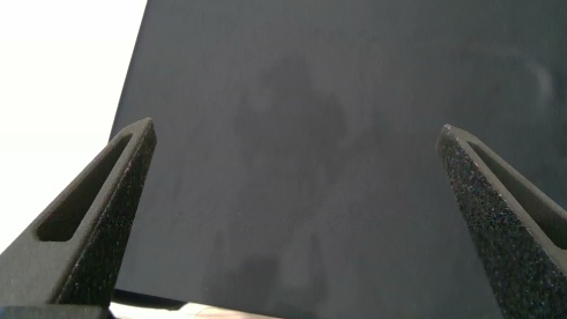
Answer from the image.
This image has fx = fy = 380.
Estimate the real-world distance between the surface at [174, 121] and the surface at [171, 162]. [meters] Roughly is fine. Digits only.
0.05

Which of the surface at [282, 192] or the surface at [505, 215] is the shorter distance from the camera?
surface at [505, 215]

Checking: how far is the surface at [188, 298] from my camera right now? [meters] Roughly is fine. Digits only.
0.41

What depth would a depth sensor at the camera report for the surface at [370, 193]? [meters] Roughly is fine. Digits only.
0.44

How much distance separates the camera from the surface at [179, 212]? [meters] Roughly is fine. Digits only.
0.43

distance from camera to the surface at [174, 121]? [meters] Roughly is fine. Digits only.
0.45

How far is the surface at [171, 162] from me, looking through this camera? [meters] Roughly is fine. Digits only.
0.44

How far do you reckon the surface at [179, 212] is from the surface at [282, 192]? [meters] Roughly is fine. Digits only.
0.12

